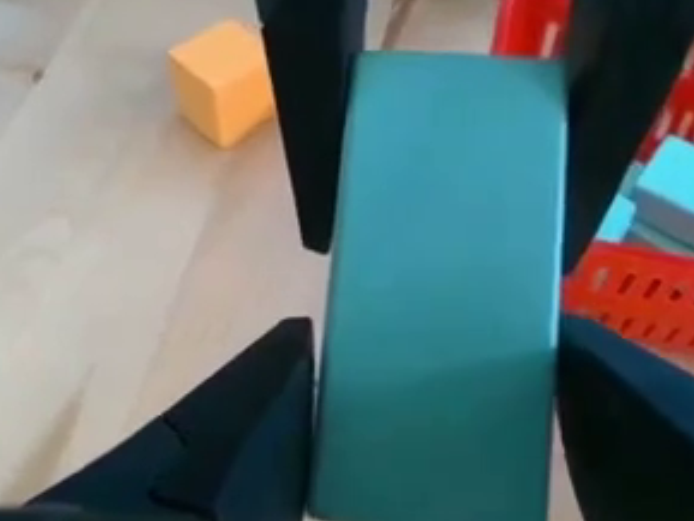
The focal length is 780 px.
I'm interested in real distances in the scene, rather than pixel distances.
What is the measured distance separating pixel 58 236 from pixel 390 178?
202 mm

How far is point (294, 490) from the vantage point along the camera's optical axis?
90mm

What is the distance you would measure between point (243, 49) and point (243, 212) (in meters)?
0.062

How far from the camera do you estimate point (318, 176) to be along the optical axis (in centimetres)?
10.3

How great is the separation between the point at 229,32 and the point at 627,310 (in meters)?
0.173

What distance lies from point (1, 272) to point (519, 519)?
0.217m

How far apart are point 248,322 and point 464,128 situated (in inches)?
6.51

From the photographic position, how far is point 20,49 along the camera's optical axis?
12.81 inches

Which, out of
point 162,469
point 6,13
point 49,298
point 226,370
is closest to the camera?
point 162,469

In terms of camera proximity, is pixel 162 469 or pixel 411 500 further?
pixel 411 500

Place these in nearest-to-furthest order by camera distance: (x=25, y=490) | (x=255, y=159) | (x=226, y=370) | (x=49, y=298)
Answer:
(x=226, y=370)
(x=25, y=490)
(x=49, y=298)
(x=255, y=159)

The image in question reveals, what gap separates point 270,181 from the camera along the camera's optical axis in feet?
0.936

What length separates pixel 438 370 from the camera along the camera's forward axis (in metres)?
0.092

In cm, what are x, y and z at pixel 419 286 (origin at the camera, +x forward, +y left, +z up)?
(9.4, -0.9, -0.3)

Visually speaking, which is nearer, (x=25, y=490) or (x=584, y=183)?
(x=584, y=183)

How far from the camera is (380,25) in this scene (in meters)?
0.340

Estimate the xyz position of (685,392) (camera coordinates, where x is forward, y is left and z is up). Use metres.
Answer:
(0.079, -0.034, -0.013)

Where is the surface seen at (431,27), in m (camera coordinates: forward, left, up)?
(0.340, -0.038, 0.104)

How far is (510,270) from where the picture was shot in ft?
0.304

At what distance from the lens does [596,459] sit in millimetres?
89

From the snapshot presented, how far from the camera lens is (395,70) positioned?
0.316 feet

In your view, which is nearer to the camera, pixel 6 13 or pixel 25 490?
pixel 25 490
